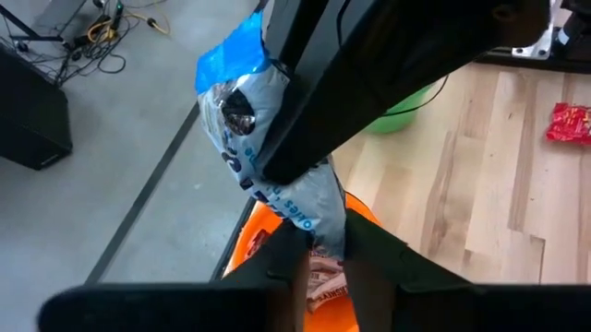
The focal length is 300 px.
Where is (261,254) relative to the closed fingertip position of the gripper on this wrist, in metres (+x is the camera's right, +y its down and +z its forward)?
(-0.019, 0.001, -0.040)

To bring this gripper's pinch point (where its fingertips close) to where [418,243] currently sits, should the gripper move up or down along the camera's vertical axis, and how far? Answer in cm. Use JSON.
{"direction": "down", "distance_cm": 8.5}

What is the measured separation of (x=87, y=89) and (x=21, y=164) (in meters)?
0.644

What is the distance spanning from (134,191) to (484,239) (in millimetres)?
1695

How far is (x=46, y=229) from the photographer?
1.684 metres

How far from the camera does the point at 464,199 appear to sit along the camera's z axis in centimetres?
42.5

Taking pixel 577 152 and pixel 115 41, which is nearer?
pixel 577 152

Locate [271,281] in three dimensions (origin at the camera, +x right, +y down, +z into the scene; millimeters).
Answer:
(-5, 22, 58)

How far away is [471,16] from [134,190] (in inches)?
72.39

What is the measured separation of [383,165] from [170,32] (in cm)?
223.1

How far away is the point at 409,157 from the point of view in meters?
0.472

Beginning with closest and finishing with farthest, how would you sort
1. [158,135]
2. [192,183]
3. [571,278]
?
[571,278], [192,183], [158,135]

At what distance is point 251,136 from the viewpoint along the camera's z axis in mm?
79

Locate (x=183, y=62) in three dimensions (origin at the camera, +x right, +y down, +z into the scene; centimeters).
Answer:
(-77.0, -71.5, 199.4)

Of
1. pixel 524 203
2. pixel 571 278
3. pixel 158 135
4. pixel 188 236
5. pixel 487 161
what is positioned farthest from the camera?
pixel 158 135

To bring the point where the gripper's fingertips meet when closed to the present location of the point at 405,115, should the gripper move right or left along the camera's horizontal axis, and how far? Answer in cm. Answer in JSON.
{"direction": "right", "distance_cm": 14.8}

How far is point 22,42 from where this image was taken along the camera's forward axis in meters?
2.368

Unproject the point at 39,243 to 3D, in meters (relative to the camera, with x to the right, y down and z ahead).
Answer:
(-1.447, 0.415, 1.653)

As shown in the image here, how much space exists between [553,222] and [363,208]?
0.271m

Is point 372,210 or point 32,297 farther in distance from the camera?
point 32,297

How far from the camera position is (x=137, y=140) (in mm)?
1796

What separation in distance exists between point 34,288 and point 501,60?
2.152 meters

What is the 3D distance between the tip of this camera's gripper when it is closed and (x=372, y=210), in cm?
35.8

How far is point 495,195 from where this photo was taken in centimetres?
41.7

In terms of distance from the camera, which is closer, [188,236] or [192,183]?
[188,236]

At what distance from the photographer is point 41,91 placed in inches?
74.27

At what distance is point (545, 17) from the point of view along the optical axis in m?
0.071
